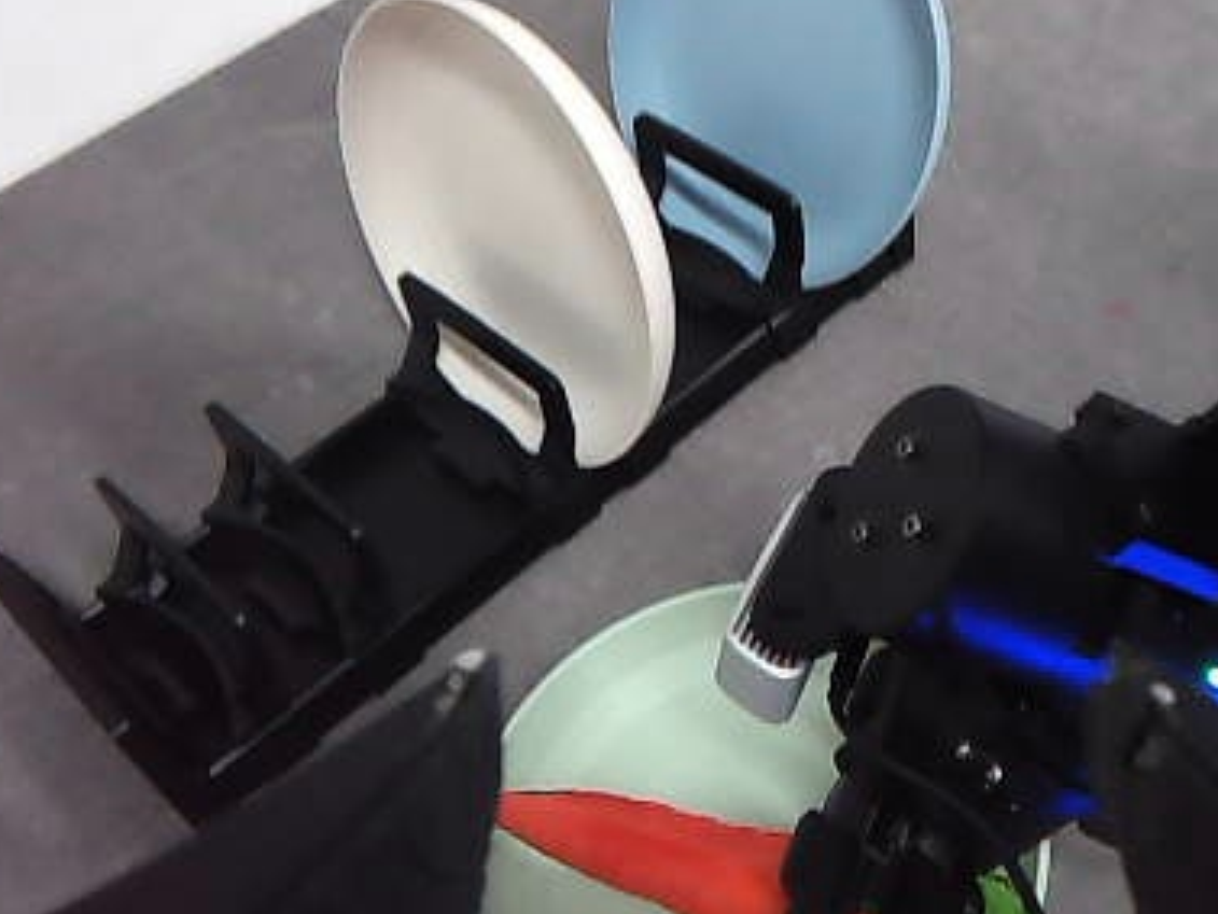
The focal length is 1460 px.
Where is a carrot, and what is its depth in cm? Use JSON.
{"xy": [654, 841], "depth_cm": 51.3}
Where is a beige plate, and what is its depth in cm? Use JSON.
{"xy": [505, 221], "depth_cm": 61.8}
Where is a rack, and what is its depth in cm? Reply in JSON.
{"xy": [331, 547], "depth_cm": 60.2}
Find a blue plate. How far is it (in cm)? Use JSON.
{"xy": [783, 27], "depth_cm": 67.2}
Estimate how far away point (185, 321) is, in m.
0.73
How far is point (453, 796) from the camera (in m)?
0.11
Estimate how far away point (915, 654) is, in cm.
37.1
